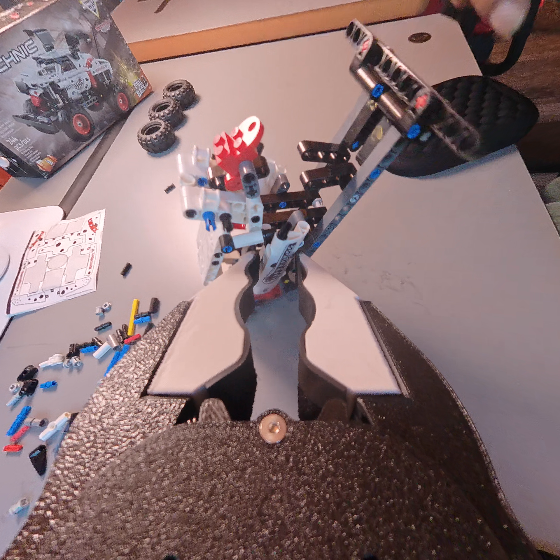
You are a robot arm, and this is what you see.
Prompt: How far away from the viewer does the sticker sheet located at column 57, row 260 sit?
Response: 0.298m

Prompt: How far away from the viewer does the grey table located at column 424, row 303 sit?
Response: 0.209m

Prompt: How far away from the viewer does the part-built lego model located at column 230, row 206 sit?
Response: 0.108m

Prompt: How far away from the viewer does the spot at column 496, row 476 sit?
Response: 0.151m

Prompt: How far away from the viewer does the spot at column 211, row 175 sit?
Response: 0.112m

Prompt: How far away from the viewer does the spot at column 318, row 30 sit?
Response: 0.460m

